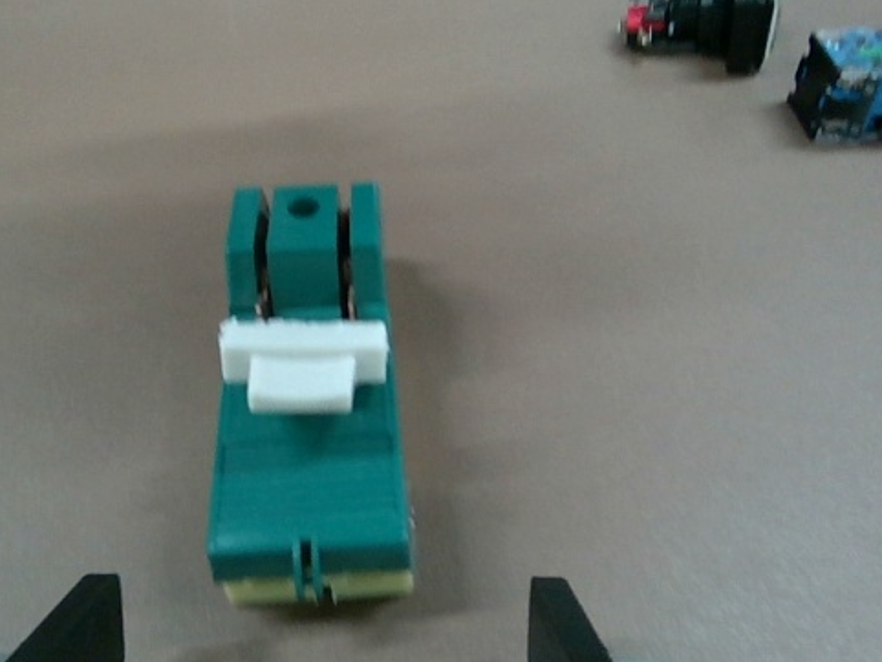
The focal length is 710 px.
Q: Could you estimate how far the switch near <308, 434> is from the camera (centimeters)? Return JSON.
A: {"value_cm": 16.5}
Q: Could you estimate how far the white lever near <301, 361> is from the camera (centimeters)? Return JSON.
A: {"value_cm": 15.8}
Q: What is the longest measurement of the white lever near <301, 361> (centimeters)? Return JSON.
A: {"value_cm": 3.7}
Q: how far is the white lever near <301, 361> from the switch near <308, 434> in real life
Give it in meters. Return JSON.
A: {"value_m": 0.018}
